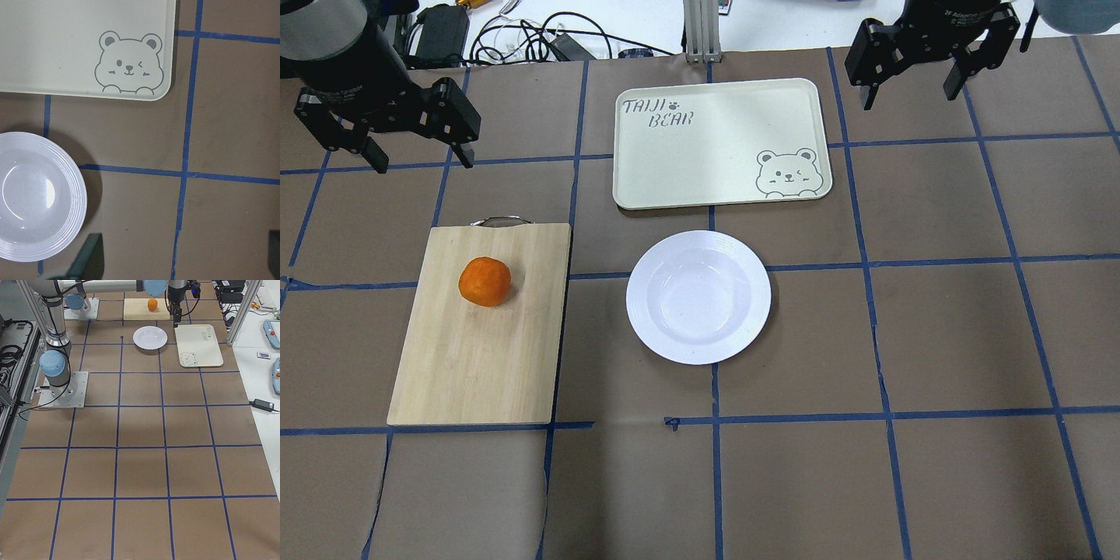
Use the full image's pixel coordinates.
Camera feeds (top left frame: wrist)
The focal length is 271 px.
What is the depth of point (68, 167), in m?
0.443
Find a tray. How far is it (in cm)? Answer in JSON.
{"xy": [63, 41], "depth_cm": 44.9}
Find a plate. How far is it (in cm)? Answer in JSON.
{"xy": [28, 204], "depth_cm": 47.5}
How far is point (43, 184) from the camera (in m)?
0.471
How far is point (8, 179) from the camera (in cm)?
46.8
